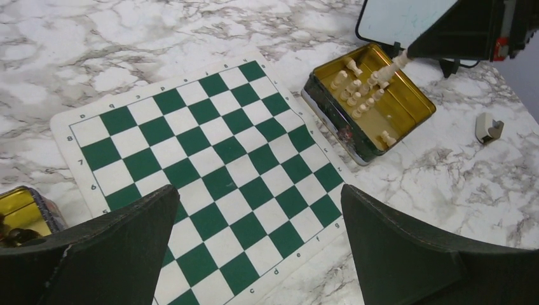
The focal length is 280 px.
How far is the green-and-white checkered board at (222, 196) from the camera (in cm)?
39.3
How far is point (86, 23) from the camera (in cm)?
42.8
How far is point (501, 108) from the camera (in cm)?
61.2
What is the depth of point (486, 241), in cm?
45.1
